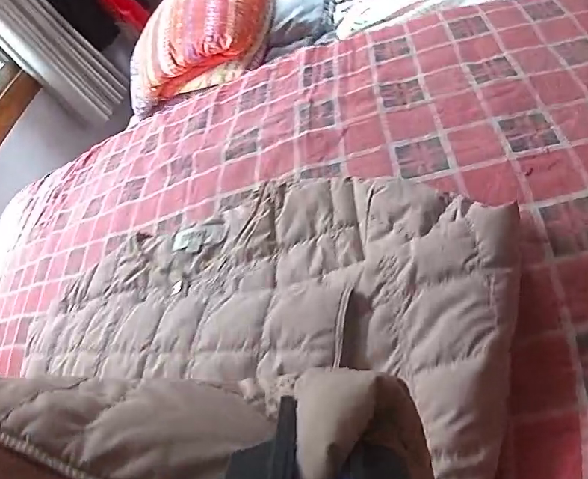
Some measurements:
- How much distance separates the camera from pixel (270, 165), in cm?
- 48.8 cm
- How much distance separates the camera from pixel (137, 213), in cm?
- 58.1 cm
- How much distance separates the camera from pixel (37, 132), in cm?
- 183.4 cm
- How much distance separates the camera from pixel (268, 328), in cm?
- 30.5 cm
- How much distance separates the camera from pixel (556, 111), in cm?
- 34.6 cm
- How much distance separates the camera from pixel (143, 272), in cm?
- 48.0 cm
